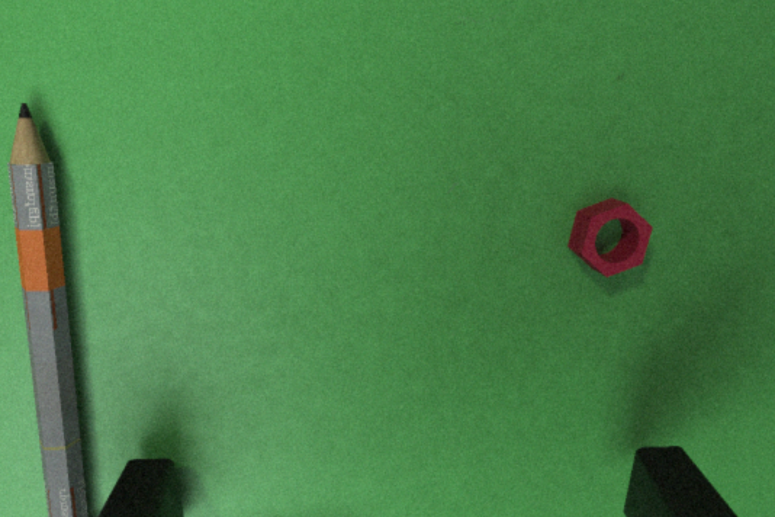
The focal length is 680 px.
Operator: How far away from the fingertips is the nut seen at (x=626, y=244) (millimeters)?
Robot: I estimate 66 mm.
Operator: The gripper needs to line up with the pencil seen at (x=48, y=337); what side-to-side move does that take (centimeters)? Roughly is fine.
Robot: 7 cm to the left or so.
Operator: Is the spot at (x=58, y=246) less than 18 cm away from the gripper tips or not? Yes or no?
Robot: Yes.
